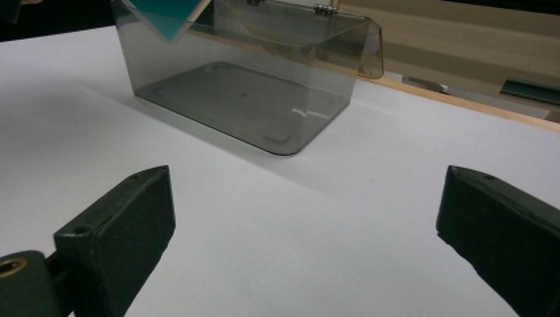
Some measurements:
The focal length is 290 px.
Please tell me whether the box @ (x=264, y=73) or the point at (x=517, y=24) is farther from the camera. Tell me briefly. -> The farther one is the point at (x=517, y=24).
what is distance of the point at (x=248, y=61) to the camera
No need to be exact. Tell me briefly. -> 22 cm, roughly.
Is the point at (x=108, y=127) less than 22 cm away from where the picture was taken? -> no
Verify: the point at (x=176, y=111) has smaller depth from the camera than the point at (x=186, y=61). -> no
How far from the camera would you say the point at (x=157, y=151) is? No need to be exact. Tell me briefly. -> Around 25 cm.
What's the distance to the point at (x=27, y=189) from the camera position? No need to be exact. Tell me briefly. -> Approximately 21 cm.
